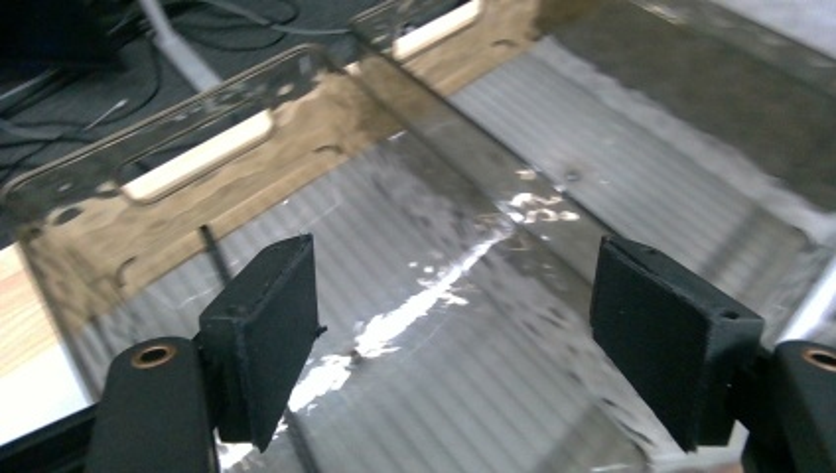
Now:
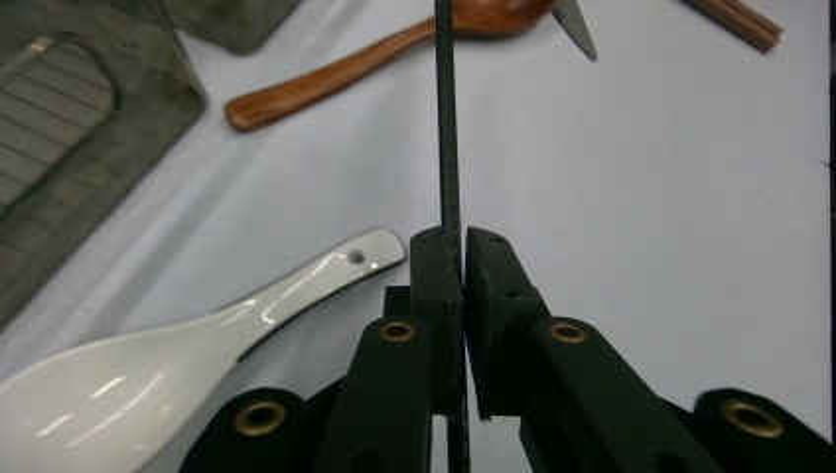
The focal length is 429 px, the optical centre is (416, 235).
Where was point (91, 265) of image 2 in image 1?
out of view
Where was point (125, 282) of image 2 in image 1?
out of view
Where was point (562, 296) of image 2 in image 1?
out of view
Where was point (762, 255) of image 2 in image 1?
out of view
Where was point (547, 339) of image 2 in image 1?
on the gripper
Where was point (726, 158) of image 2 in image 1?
out of view
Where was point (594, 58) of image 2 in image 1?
out of view
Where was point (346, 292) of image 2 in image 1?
out of view
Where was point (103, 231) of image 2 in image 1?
out of view
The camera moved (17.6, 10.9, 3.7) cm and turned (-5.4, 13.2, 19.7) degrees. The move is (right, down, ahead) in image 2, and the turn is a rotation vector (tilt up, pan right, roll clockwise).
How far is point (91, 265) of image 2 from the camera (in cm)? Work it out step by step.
Same point in image 1: out of view, so can't triangulate
Depth ≈ 15.3 cm
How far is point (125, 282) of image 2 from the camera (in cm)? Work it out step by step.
Same point in image 1: out of view, so can't triangulate
Depth ≈ 15.1 cm
